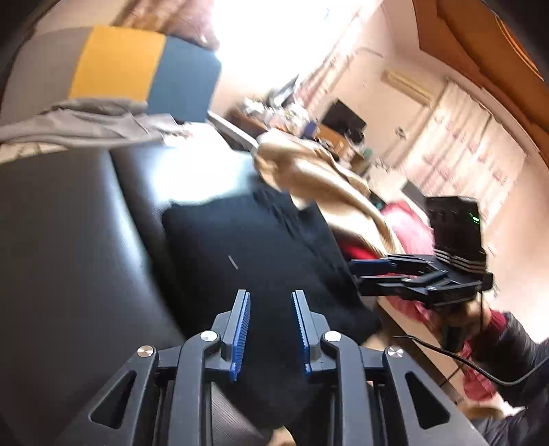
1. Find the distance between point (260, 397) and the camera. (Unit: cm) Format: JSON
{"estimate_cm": 14}
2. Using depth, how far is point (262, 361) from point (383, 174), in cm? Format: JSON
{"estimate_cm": 310}
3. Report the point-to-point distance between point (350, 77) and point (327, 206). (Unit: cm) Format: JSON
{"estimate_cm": 239}
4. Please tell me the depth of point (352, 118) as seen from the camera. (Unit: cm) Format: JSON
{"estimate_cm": 228}
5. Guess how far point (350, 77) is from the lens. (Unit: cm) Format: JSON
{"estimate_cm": 181}
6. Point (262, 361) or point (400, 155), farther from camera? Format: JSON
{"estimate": "point (400, 155)"}
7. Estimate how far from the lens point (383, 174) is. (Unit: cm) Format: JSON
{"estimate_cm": 260}
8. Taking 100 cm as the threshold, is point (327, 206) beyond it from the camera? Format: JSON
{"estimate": false}
